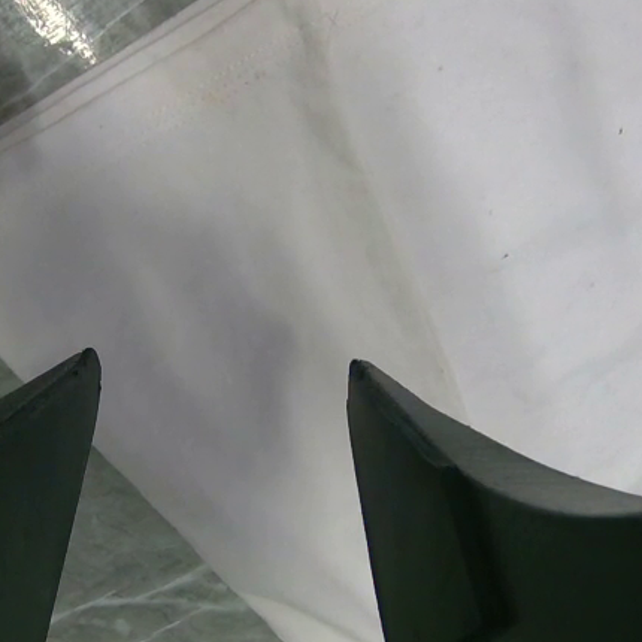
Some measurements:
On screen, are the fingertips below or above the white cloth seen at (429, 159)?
below

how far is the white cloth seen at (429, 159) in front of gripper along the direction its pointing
8.4 centimetres

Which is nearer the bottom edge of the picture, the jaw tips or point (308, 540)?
point (308, 540)

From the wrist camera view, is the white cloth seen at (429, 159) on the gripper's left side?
nope

